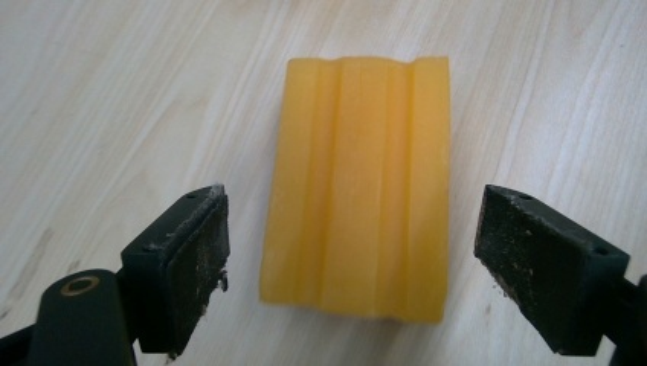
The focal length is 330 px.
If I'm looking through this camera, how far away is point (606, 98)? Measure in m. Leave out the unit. 0.154
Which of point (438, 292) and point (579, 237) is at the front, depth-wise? point (579, 237)
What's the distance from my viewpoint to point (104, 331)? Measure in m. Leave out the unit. 0.051
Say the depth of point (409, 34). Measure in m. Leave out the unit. 0.177
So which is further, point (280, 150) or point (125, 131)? point (125, 131)
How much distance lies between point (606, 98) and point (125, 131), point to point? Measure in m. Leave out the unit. 0.252
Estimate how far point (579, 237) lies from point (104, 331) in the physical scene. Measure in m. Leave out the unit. 0.087
